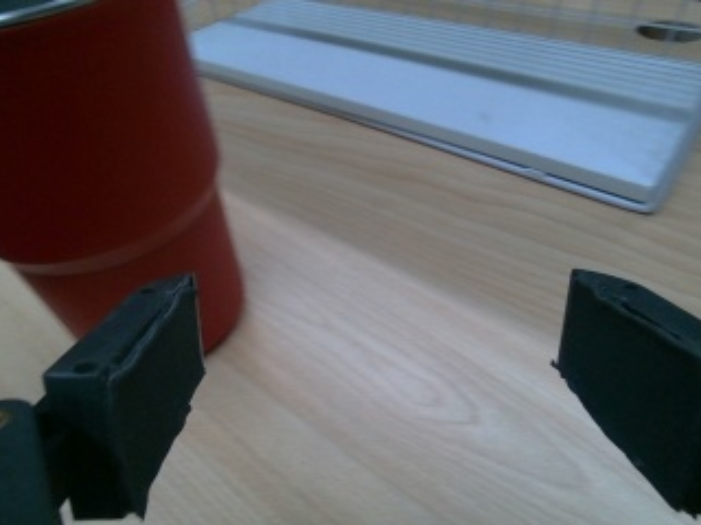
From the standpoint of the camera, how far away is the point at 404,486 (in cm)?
16.1

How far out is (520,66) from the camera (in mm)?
351

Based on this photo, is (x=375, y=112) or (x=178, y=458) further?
(x=375, y=112)

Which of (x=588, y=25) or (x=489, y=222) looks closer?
(x=489, y=222)

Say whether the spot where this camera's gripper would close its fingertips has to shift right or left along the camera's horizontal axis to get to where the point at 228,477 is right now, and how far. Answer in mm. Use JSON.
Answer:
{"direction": "left", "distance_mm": 49}

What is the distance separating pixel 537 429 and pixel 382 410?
0.184 ft

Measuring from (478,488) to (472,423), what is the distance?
23 mm

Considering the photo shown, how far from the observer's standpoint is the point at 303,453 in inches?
6.73

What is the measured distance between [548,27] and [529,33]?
1.10 inches

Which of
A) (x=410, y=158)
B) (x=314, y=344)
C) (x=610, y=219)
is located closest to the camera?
(x=314, y=344)

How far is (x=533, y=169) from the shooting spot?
0.274m

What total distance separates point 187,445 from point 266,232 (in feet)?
0.387

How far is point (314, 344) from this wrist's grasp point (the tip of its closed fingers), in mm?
98

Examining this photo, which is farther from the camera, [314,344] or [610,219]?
[610,219]

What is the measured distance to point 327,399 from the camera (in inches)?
7.29

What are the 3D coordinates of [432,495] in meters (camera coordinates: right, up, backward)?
(0.027, -0.078, -0.159)

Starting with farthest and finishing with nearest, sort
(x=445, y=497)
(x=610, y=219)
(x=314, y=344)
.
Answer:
(x=610, y=219)
(x=314, y=344)
(x=445, y=497)

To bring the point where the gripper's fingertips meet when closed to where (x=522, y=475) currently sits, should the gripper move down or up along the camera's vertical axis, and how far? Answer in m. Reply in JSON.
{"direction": "down", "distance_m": 0.066}

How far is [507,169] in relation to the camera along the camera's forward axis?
28.1 cm

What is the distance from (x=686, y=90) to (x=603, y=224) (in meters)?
0.149

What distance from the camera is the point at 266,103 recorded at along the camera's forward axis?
1.196 ft

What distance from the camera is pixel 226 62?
39.4 cm

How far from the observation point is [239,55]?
0.402m

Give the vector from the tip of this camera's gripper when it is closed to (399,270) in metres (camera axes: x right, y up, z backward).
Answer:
(0.018, 0.003, -0.118)

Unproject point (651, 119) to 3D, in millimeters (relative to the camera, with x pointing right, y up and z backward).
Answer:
(183, 87, -292)

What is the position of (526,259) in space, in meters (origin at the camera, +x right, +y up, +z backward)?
(0.084, 0.002, -0.231)

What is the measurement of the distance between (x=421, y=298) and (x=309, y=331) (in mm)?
53
